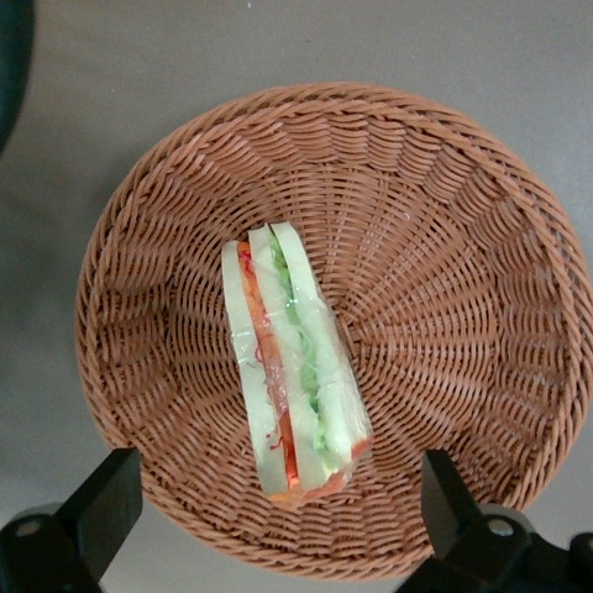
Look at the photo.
Please check if the small triangular white-bread sandwich's width goes beyond 0.13 metres. Write 1 for yes and 0 for no. 0
Range to the small triangular white-bread sandwich? In meters, please. Its depth is about 0.210 metres.
I'd like the distance from the camera to the round reddish-brown basket. In meters, please. Somewhere near 0.288 metres.
